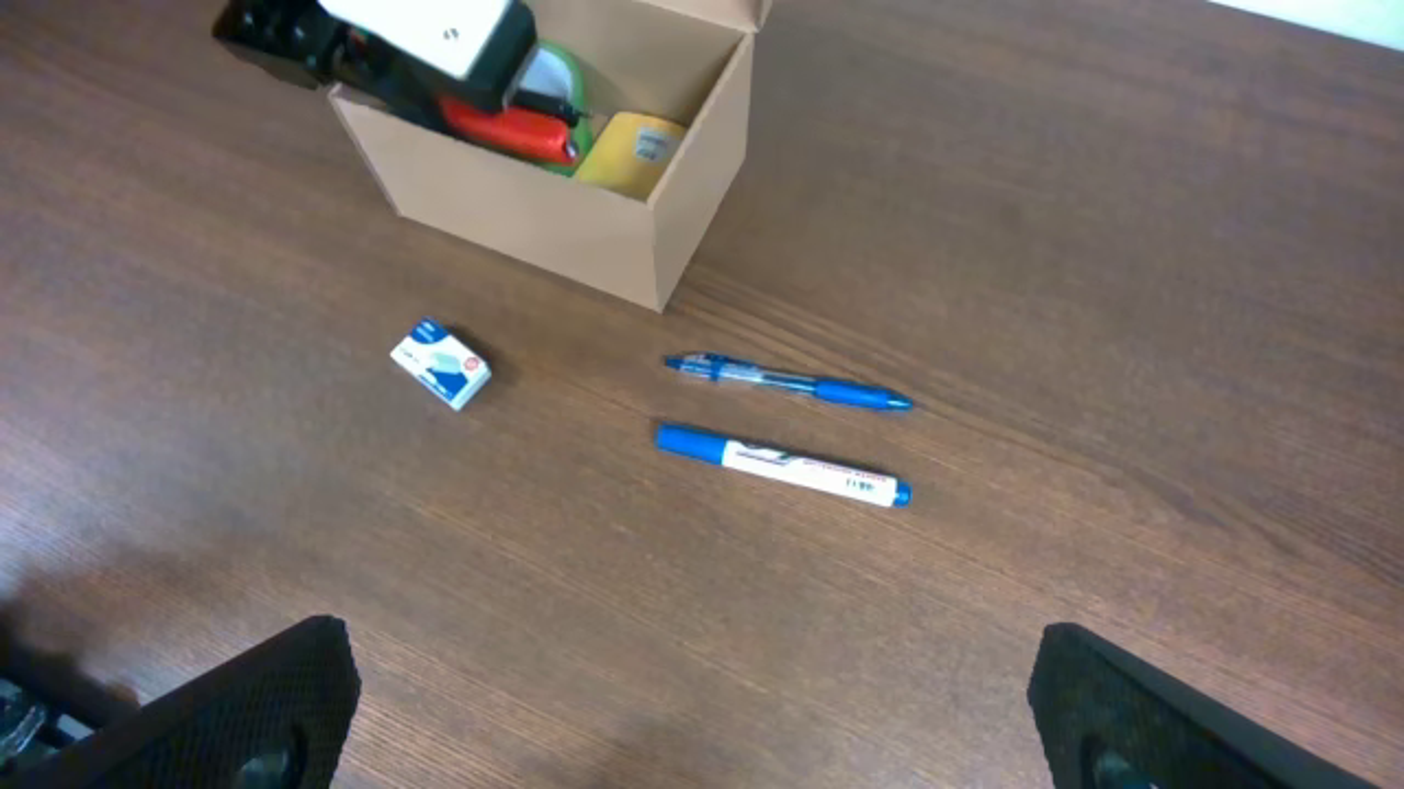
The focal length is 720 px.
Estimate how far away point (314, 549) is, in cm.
38.1
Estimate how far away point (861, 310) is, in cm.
43.7
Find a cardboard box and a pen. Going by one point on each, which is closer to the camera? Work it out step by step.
Cardboard box: pixel (661, 51), depth ~ 42.9 cm
Pen: pixel (865, 485), depth ~ 37.9 cm
Depths: 37.9 < 42.9
Closer to the camera: pen
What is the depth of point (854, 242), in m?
0.46
